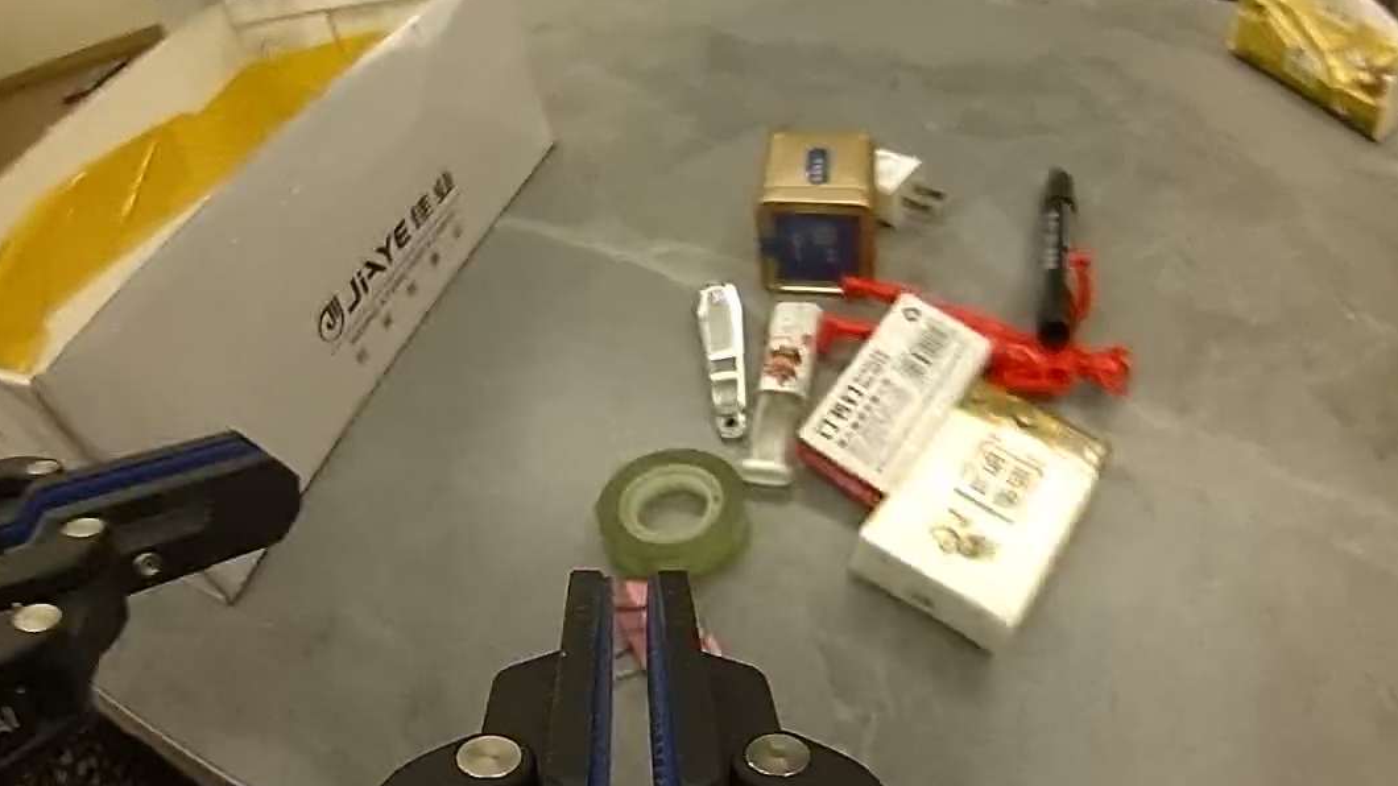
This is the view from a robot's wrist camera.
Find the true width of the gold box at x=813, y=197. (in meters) 0.047 m.
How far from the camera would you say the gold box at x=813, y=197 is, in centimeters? 30.6 cm.
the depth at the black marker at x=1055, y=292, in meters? 0.276 m.
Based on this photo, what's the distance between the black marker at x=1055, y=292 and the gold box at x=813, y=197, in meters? 0.102 m.
